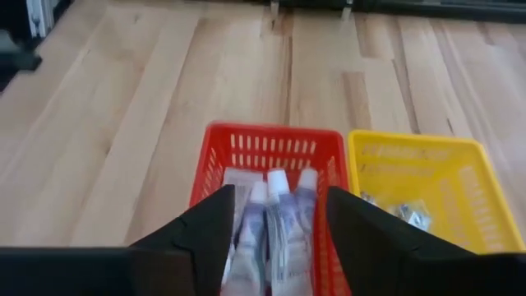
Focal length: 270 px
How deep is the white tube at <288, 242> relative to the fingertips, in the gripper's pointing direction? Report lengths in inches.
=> 2.4 inches
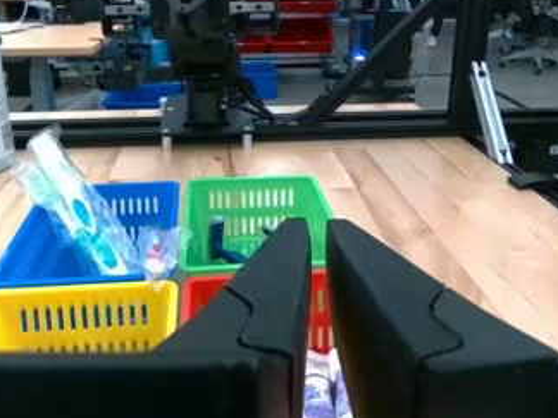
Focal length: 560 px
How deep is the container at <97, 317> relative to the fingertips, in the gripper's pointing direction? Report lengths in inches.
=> 7.2 inches
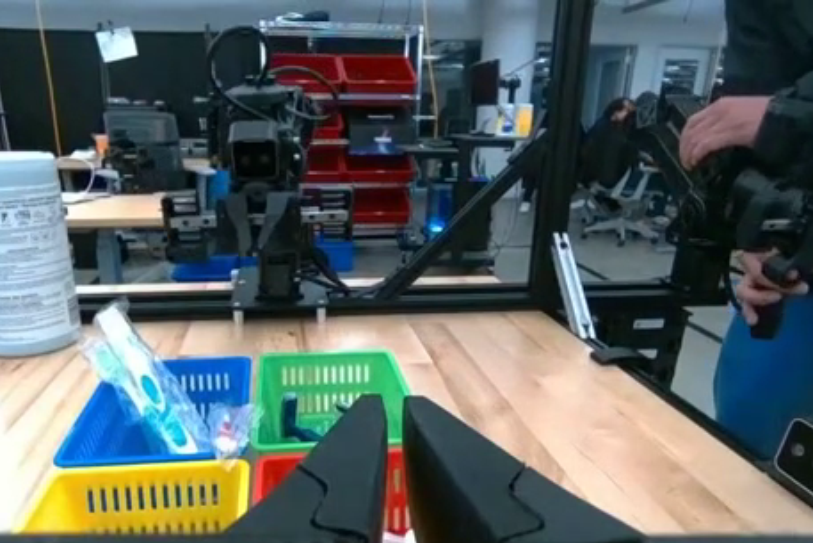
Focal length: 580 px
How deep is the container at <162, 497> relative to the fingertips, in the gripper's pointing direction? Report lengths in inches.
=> 7.2 inches
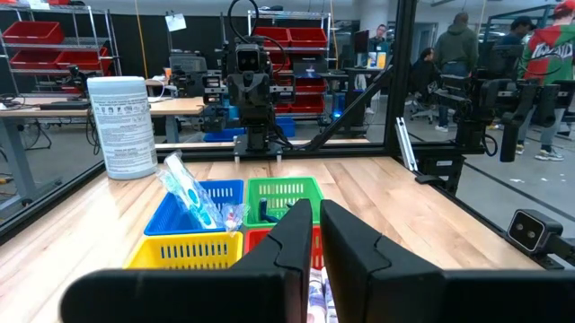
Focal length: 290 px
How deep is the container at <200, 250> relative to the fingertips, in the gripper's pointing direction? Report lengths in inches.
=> 7.2 inches
